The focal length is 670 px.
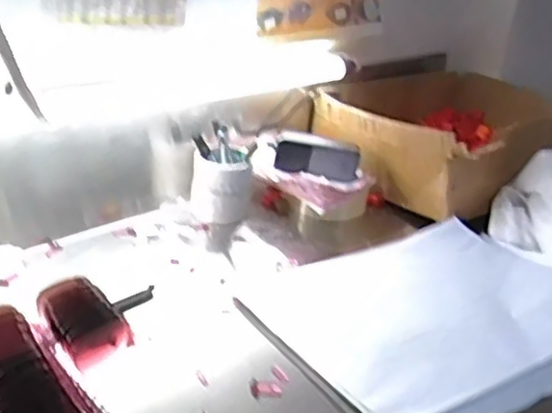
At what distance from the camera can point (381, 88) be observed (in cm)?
127.4

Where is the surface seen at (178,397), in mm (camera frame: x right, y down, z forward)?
(-91, 179, 622)

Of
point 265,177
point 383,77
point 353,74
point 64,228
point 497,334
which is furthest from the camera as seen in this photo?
point 383,77

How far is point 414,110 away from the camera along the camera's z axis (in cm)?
132.8

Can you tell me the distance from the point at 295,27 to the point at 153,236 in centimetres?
40.7

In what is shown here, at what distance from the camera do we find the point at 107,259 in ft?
2.77

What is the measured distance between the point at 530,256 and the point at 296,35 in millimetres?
487

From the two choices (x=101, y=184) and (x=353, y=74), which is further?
(x=353, y=74)

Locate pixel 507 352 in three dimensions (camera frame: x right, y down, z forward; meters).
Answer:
(0.256, 0.163, 0.756)

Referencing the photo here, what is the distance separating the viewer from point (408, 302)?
0.81 meters

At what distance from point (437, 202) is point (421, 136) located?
0.11 meters

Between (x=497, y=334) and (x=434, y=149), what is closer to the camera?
(x=497, y=334)

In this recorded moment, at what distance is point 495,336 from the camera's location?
78.6 centimetres

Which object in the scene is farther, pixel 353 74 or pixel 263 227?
pixel 353 74

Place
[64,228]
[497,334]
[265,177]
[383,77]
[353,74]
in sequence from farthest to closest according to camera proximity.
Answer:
[383,77]
[353,74]
[265,177]
[64,228]
[497,334]

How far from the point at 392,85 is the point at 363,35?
0.538ft

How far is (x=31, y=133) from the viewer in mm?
812

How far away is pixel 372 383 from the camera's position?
667 mm

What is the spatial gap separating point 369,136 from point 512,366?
430 mm

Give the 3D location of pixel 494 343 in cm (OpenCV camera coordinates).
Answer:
(24.9, 15.6, 77.6)

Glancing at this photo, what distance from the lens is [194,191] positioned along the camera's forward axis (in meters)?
0.98

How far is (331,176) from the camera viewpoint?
1029 millimetres

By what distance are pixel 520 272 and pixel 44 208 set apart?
633mm
